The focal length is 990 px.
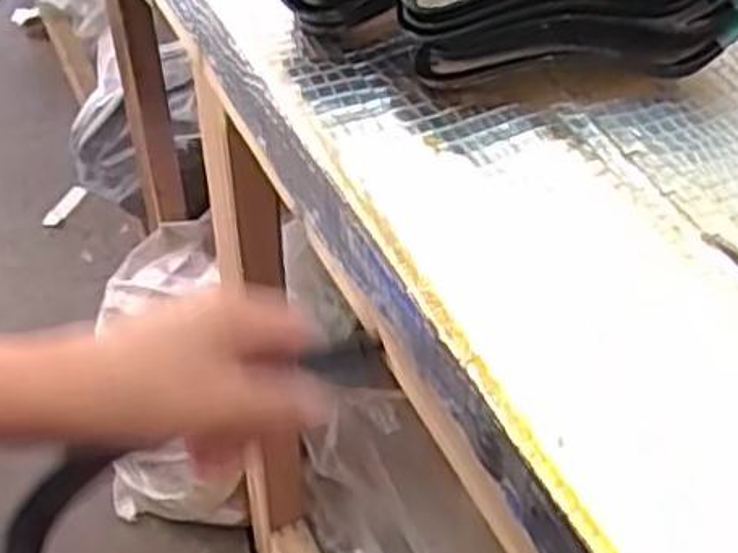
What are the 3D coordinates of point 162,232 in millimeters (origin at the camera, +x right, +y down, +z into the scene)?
(-232, -51, 1152)

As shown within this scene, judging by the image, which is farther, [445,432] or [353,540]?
[353,540]

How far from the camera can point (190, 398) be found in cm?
42.6

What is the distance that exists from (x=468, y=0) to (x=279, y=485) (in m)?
0.635

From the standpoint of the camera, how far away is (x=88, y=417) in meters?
0.426

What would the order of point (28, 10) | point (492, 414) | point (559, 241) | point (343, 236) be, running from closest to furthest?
point (492, 414), point (559, 241), point (343, 236), point (28, 10)

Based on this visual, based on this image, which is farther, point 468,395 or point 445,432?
point 445,432

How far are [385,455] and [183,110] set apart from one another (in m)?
0.476

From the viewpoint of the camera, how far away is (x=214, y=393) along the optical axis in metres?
0.427

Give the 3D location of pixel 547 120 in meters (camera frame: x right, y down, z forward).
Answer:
(0.098, -0.086, 0.537)

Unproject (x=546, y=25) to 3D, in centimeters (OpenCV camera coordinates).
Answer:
(9.8, -13.9, 53.8)

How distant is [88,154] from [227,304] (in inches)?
32.60

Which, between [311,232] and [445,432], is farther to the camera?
[311,232]

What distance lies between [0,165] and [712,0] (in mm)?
1310

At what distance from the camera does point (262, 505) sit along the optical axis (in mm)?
1054

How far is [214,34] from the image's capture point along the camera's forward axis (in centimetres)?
62.3

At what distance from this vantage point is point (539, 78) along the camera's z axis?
54.2 cm

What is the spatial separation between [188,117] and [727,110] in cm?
75.7

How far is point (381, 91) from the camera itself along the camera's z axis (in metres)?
0.544

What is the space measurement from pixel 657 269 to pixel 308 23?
253mm

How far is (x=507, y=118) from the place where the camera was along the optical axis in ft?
1.766

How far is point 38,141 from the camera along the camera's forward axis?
5.233ft

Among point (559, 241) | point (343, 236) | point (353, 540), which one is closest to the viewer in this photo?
point (559, 241)
